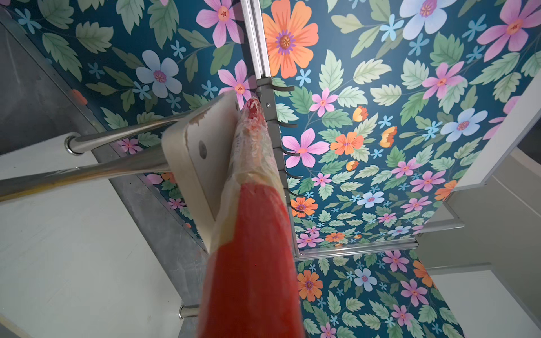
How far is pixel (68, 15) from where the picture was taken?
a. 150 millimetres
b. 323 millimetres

b.

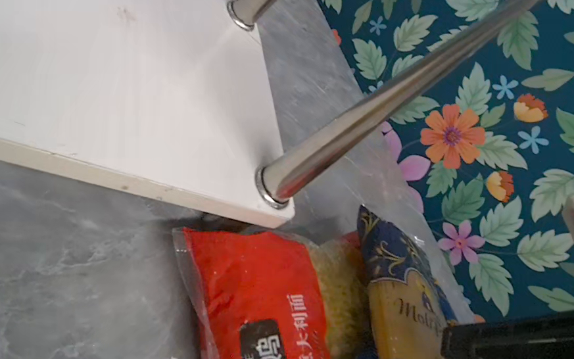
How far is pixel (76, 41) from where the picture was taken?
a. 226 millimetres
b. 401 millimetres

a.

